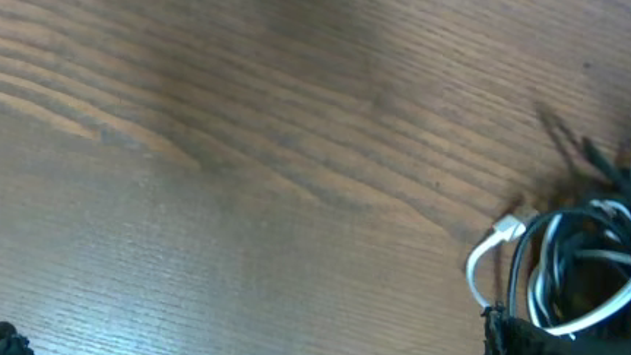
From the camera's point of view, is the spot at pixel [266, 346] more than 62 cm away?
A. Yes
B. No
B. No
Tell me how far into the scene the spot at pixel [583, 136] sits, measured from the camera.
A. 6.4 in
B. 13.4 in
B. 13.4 in
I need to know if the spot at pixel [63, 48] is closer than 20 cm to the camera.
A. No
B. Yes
A. No
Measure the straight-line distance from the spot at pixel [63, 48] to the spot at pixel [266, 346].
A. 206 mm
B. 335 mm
A. 206 mm
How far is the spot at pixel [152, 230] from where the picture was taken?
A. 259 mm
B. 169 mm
A. 259 mm
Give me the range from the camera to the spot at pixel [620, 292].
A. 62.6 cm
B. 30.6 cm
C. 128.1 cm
B. 30.6 cm
